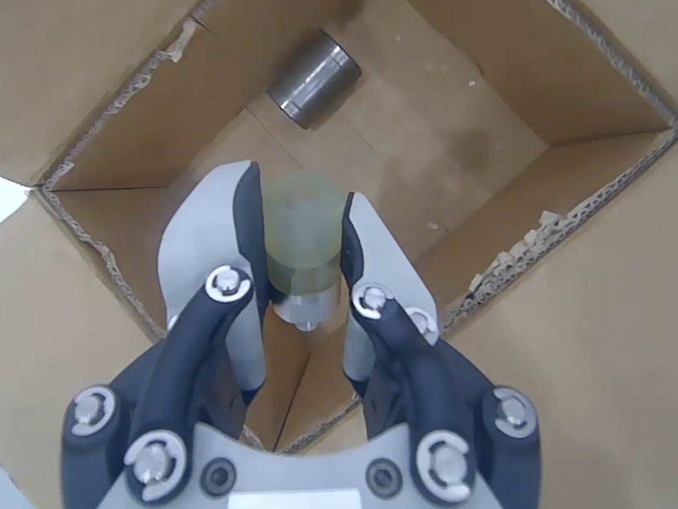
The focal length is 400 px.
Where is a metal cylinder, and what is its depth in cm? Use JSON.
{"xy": [315, 92], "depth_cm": 32.5}
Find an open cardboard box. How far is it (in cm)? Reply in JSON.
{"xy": [528, 68], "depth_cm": 27.2}
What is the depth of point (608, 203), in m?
0.197
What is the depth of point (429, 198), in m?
0.360
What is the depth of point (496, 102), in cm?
34.8
